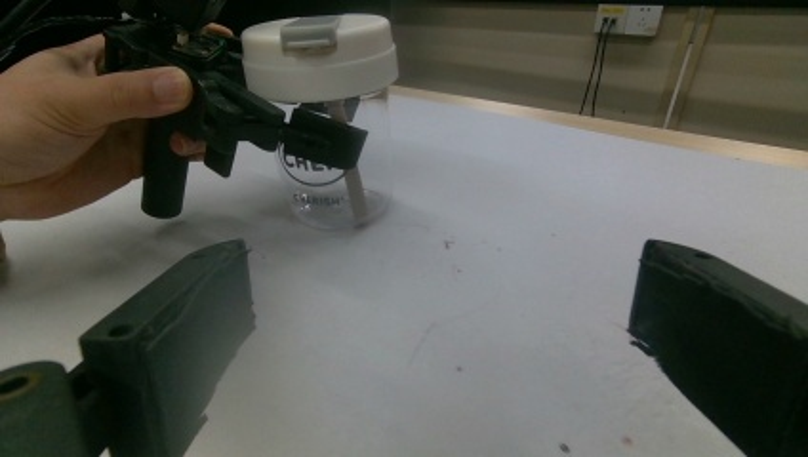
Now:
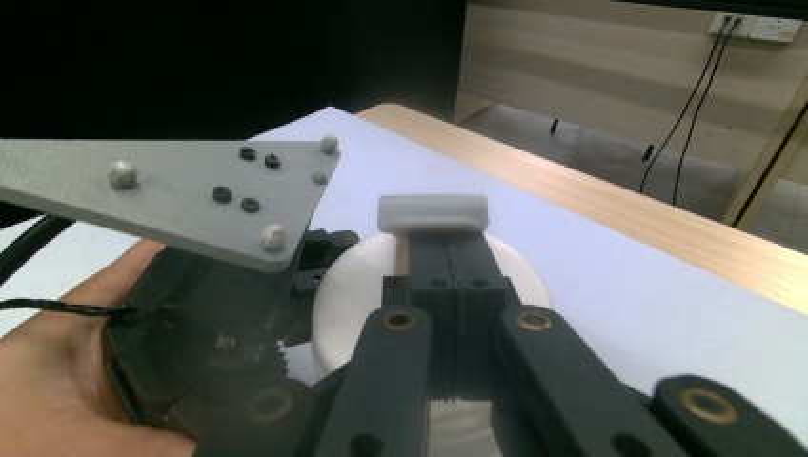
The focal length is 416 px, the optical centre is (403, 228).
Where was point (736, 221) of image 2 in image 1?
hidden
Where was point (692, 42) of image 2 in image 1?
[582, 42]
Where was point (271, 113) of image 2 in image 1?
hidden
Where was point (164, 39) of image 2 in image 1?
hidden
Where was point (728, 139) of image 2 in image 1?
[624, 122]
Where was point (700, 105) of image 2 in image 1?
[595, 94]
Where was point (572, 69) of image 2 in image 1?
[489, 73]
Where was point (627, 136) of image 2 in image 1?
hidden
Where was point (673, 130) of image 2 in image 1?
hidden
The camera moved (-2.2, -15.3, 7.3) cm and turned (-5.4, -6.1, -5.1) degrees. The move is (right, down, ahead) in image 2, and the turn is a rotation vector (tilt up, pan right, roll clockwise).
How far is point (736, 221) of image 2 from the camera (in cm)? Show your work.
Match in image 1: hidden, so can't triangulate
Depth ≈ 129.5 cm
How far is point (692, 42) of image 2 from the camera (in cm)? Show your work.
Match in image 1: (582, 42)
Lens distortion: small
With the camera's turn undone = (582, 42) rotated by (5.4, 6.1, 5.1) degrees = (668, 1)
Parallax in y = 1 - 42 = -41 px
Pixels from centre = 1 - 228 = -227 px
Depth = (focal length × move down - pixels from centre × move ahead) / parallax = (416 × (-15.3) - (-227) × 7.3) / (-41) = (-6364.8 - (-1657.1)) / (-41) = -4707.7 / (-41) = 114.8 cm
